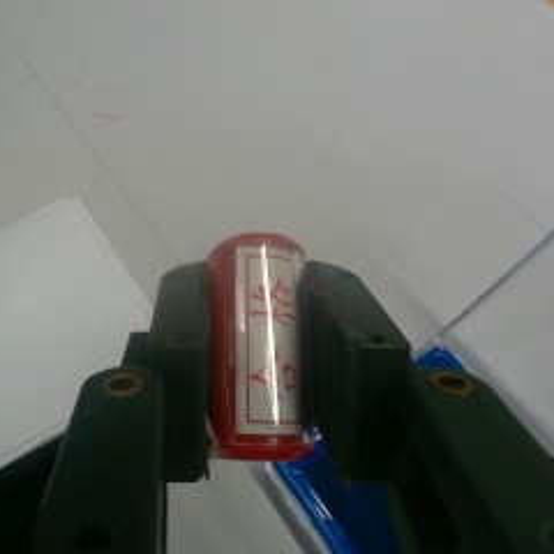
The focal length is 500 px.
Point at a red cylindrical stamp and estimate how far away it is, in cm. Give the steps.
Position in the image: (257, 418)
Edges: (253, 234), (261, 457)
Apparent size = √((261 - 253)² + (457 - 234)²) = 223 px
Physical size ≈ 4.0 cm
Depth = focal length · physical size / apparent size = 500 · 4.0 / 223 = 9.0 cm
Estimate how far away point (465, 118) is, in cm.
27.7
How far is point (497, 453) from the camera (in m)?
0.057
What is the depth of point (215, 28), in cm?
32.5
